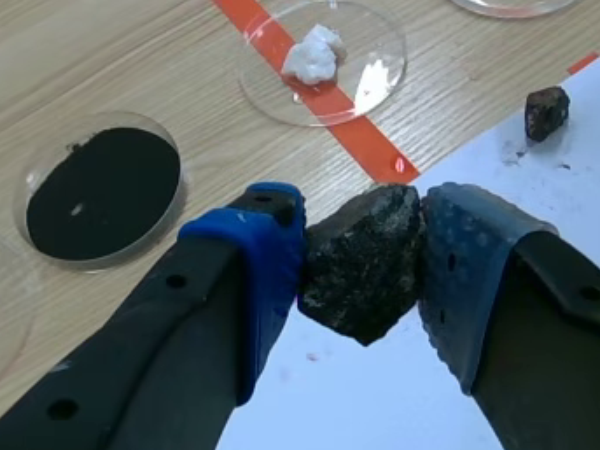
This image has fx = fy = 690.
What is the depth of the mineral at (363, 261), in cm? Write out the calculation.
Actual size ≈ 2.2 cm
Endpoints: (307, 254), (422, 269)
Size in pixels = √((422 − 307)² + (269 − 254)²) = 116 px
Depth = focal length × actual size ÷ size in pixels = 690 × 2.2 ÷ 116 = 13.1 cm
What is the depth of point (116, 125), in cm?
36.9
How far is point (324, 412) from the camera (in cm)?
27.6
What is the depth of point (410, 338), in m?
0.286
